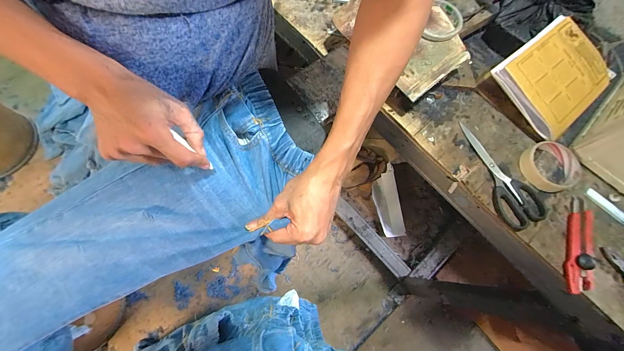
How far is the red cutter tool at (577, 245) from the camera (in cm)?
39.1
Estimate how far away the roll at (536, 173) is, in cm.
42.8
